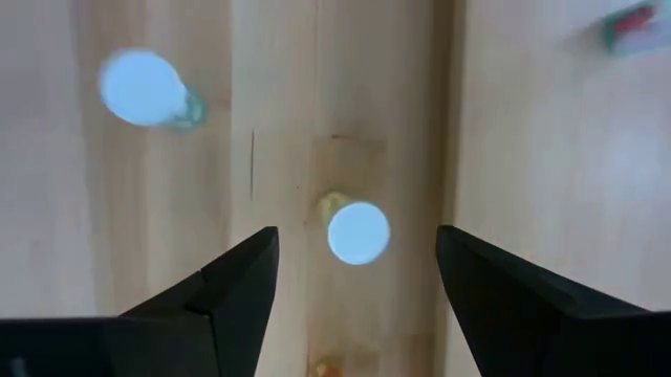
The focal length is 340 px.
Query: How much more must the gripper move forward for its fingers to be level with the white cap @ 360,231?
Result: That'd be 0.7in.
